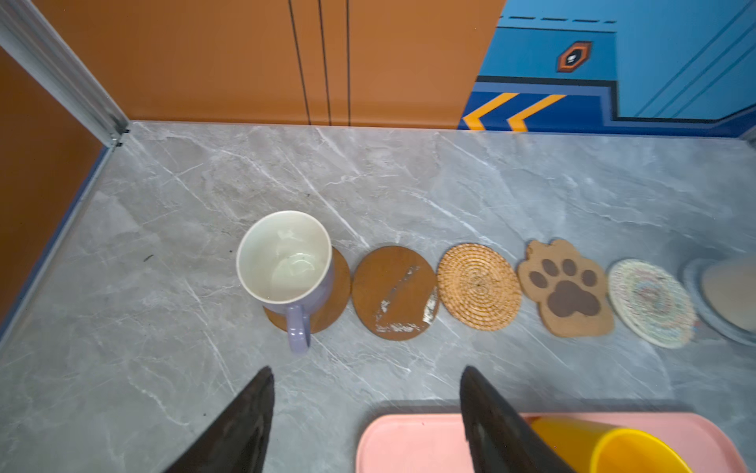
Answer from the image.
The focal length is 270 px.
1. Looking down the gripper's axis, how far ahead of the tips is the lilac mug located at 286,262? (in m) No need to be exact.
The approach depth from the fingertips to the lilac mug located at 286,262 is about 0.22 metres.
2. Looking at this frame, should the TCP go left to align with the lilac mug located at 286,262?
Yes
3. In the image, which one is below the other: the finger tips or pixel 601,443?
In the image, pixel 601,443 is below the finger tips.
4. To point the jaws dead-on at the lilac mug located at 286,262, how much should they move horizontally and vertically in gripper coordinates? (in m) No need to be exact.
The in-plane displacement from the gripper axis to the lilac mug located at 286,262 amounts to 0.10 metres left and 0.09 metres down.
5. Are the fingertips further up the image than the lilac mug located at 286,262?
No.
